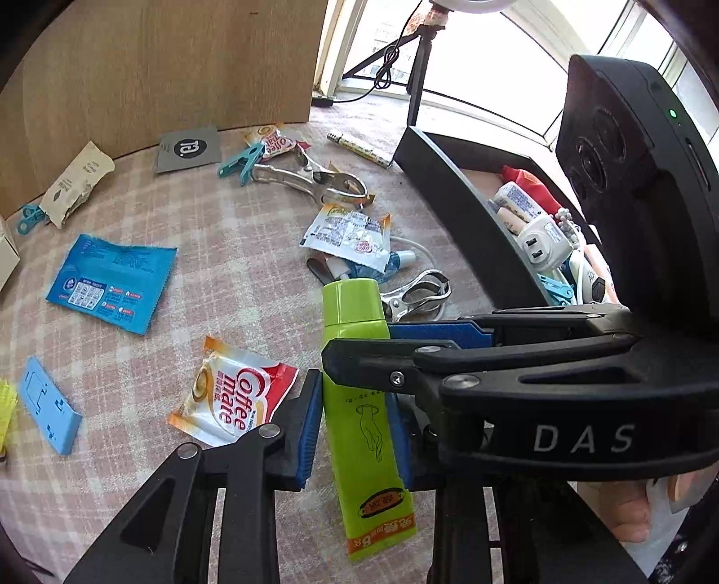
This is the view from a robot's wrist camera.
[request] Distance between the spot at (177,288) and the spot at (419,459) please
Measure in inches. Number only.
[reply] 6.8
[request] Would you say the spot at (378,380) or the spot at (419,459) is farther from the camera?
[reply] spot at (378,380)
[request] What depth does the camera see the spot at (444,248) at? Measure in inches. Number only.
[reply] 9.5
